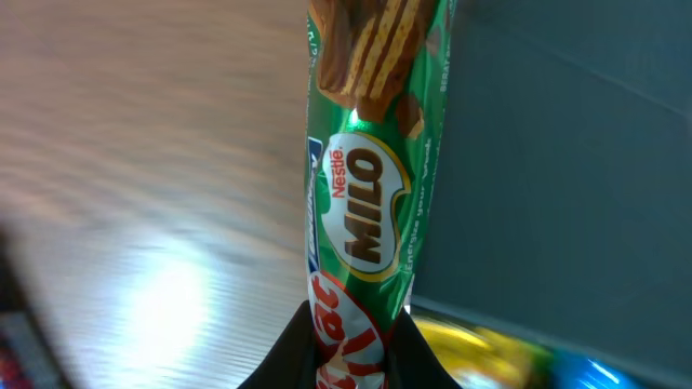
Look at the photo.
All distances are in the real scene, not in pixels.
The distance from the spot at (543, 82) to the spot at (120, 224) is 10.6 inches.
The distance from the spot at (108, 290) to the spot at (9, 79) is 5.0 inches.
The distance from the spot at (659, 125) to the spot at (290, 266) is 10.5 inches.
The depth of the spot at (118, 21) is 7.5 inches.
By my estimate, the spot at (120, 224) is 8.0 inches from the camera.
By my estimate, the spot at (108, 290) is 8.1 inches from the camera.
